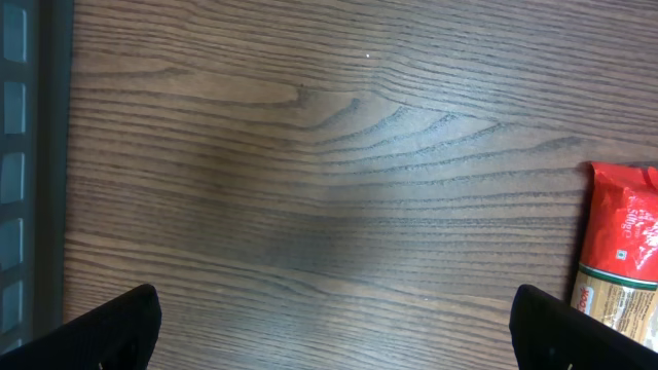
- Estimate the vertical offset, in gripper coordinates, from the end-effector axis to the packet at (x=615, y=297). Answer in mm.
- The gripper should go 78 mm down.
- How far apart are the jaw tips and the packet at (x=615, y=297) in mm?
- About 208 mm straight-line.
